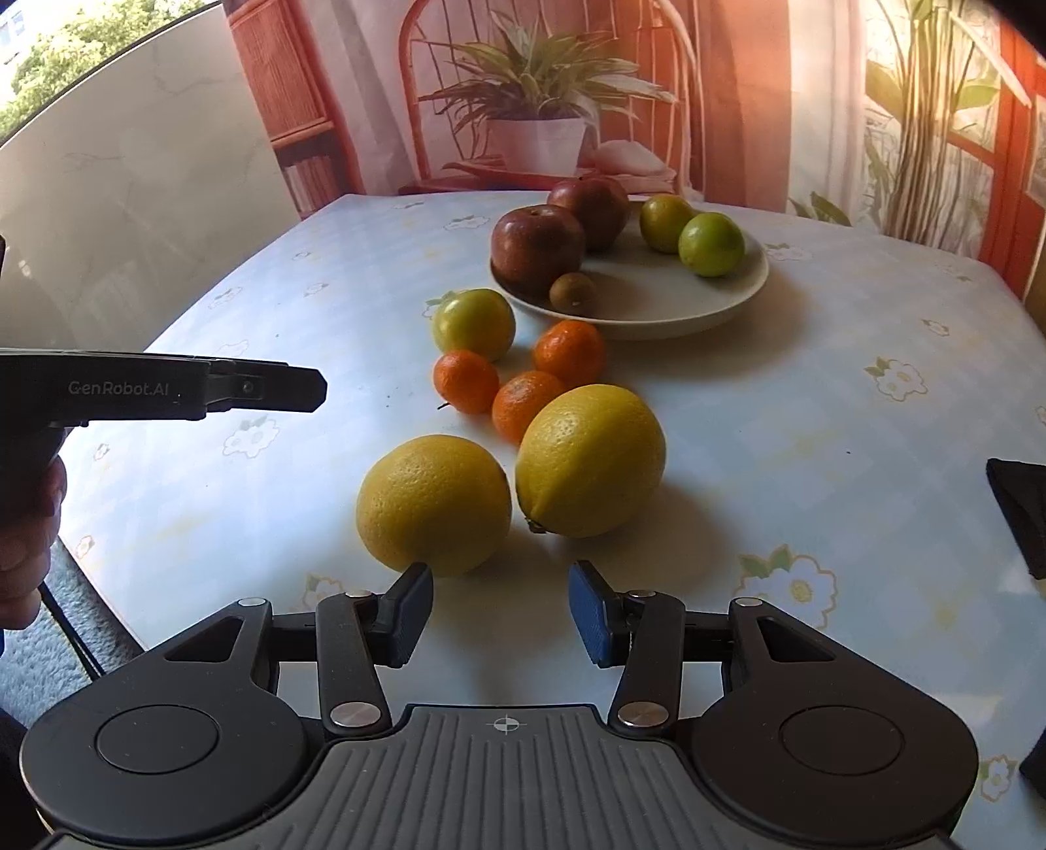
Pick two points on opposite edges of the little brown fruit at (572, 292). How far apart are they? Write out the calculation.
True span: about 3.1 cm
Endpoints: (549, 290), (597, 296)
Apparent span = sqrt((597 - 549)^2 + (296 - 290)^2) = 48 px
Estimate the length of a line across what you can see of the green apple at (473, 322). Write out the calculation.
True span: about 5.0 cm
Endpoints: (432, 315), (515, 329)
Apparent span = sqrt((515 - 432)^2 + (329 - 315)^2) = 84 px
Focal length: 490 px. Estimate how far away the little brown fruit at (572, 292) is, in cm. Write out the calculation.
Depth = focal length * true span / apparent span = 490 * 3.1 / 48 = 31.6 cm
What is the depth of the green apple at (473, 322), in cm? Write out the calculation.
Depth = focal length * true span / apparent span = 490 * 5.0 / 84 = 29.2 cm
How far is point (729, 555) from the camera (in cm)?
18.8
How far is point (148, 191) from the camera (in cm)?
76.5
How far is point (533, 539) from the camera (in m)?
0.210
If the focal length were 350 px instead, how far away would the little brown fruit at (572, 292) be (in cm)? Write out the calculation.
Depth = focal length * true span / apparent span = 350 * 3.1 / 48 = 22.6 cm
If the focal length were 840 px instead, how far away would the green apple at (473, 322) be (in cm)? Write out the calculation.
Depth = focal length * true span / apparent span = 840 * 5.0 / 84 = 50.0 cm
